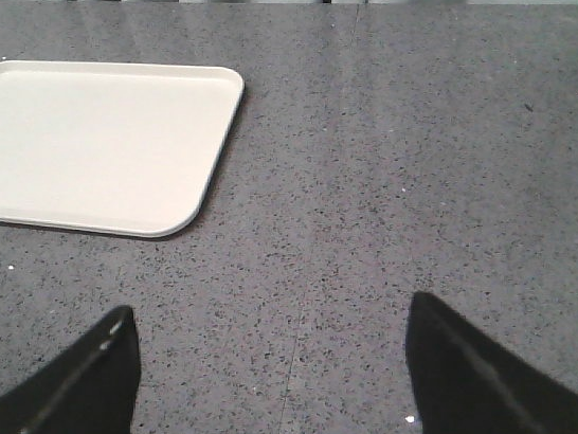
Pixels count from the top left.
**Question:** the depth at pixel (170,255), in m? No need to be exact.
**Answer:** 0.39

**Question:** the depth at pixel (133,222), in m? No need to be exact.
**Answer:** 0.41

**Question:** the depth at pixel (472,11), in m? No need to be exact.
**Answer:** 0.59

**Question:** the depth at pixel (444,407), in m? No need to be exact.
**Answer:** 0.10

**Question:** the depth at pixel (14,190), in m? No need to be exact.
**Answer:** 0.45

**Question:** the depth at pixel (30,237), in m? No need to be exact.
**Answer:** 0.41

